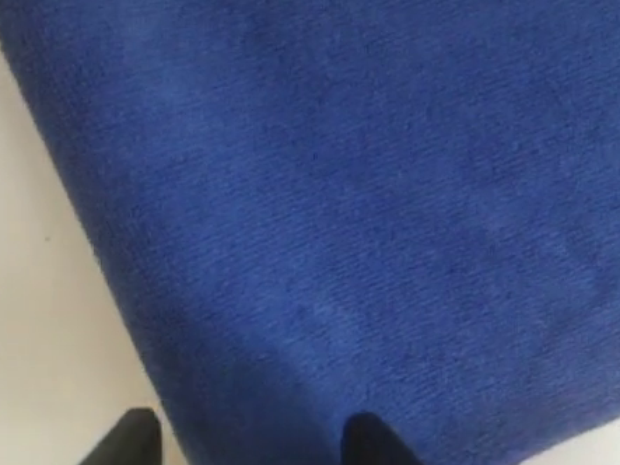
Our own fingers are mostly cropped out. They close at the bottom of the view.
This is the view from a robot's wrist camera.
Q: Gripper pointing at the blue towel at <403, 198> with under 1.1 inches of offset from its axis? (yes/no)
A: no
